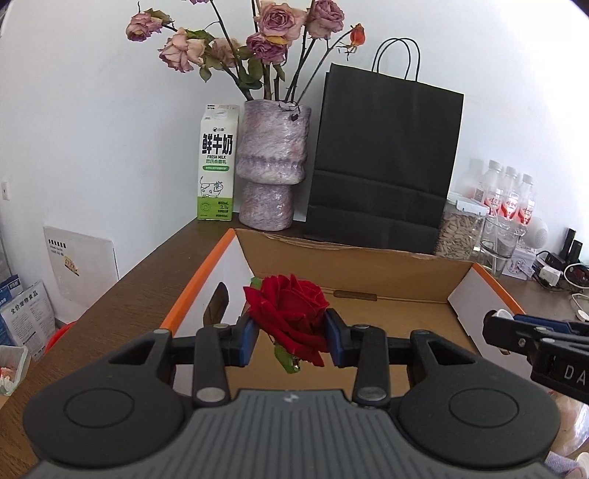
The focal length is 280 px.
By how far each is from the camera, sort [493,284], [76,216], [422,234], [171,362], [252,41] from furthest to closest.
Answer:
1. [76,216]
2. [422,234]
3. [252,41]
4. [493,284]
5. [171,362]

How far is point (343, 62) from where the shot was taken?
0.48 metres

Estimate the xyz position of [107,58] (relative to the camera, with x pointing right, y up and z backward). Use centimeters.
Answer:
(-52.2, 53.0, -50.5)

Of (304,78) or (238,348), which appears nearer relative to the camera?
(238,348)

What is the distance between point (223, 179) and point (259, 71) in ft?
0.72

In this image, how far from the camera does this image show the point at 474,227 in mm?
473

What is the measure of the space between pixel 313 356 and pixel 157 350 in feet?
0.26

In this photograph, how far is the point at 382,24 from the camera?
43.0cm

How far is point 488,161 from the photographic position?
1.683 ft

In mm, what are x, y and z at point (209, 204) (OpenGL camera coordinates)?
(-167, 84, -534)

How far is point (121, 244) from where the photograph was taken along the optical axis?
2.385ft

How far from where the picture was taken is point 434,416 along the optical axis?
47 mm

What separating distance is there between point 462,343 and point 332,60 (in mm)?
561

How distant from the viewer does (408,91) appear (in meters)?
0.41

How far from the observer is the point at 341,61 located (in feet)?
1.56

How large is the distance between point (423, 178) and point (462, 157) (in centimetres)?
19.0

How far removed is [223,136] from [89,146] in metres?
0.50

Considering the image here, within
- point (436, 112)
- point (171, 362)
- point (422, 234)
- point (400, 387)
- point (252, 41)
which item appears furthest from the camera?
point (422, 234)

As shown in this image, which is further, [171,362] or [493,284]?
[493,284]

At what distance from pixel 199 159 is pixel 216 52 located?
0.691 feet

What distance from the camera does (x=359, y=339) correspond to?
0.10 meters

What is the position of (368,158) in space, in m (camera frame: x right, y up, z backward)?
(0.136, 0.156, -0.460)

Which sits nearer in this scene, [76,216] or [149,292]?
[149,292]
